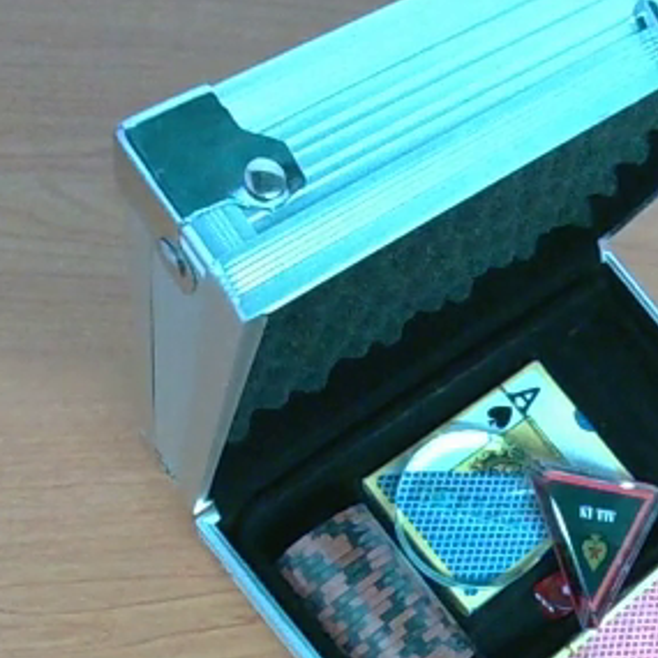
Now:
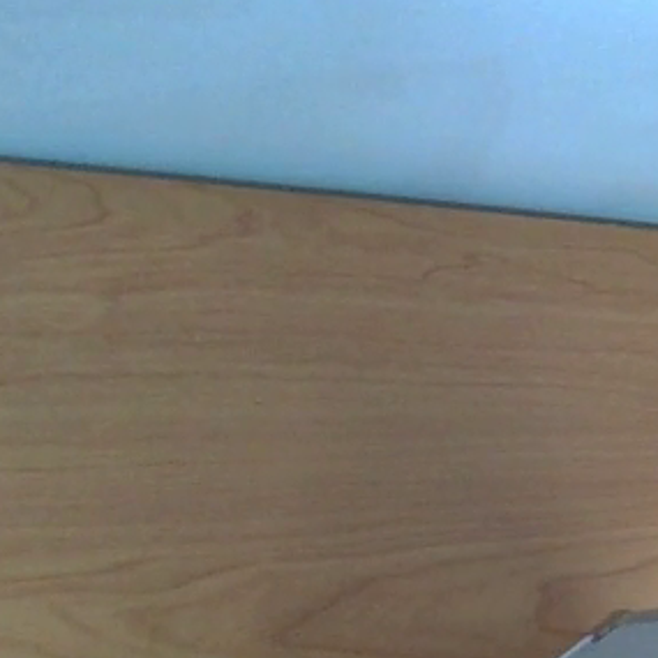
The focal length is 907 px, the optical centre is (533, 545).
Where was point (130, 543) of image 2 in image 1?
[109, 133]
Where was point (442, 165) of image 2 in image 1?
out of view
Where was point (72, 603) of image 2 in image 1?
[59, 180]
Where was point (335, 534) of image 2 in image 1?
hidden
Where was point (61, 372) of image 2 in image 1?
out of view
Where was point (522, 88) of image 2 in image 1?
out of view
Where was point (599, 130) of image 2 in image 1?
out of view
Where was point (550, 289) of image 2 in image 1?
out of view
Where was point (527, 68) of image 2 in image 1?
out of view
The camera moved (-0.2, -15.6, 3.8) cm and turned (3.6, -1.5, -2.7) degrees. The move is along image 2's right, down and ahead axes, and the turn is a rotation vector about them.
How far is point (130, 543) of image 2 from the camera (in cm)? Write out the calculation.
Match in image 1: (109, 133)
Lens distortion: small
With the camera's turn undone = (109, 133) rotated by (-3.6, 1.5, 2.7) degrees = (166, 186)
Disparity in y = 186 - 543 = -357 px
Pixels from centre = 186 - 545 = -359 px
Depth = (focal length × move down - pixels from centre × move ahead) / disparity = (907 × (-15.6) - (-359) × 3.8) / (-357) = (-14149.2 - (-1364.2)) / (-357) = -12785 / (-357) = 35.8 cm
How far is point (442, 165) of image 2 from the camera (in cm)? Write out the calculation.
Match in image 1: out of view, so can't triangulate
Depth by eye ≈ 41.3 cm
